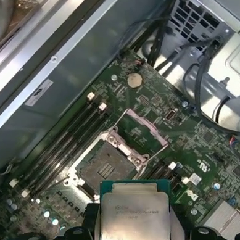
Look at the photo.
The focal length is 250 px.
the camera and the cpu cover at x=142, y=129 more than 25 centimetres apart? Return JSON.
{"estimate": true}
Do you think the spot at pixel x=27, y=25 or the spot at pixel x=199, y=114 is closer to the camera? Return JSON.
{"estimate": "spot at pixel x=199, y=114"}
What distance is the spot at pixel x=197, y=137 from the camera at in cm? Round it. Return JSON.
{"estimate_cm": 32}
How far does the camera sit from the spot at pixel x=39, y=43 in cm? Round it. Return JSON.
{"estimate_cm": 36}
